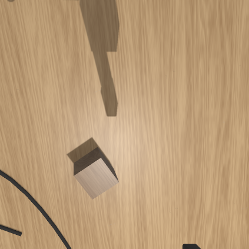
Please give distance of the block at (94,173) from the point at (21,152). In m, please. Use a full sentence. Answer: The vector from the block at (94,173) to the point at (21,152) has a length of 0.086 metres.
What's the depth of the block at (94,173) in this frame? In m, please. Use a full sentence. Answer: The range from the camera to the block at (94,173) is 0.254 metres.
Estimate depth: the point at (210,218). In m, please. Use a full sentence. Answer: The camera is separated from the point at (210,218) by 0.333 metres.
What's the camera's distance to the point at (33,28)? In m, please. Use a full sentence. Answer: The estimated depth of the point at (33,28) from the camera is 0.240 metres.
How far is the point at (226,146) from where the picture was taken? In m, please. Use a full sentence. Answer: The camera is separated from the point at (226,146) by 0.313 metres.
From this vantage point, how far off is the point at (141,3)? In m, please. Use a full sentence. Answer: The point at (141,3) is at a depth of 0.256 metres.
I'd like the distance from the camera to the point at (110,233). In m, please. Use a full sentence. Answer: The distance between the lens and the point at (110,233) is 0.313 metres.
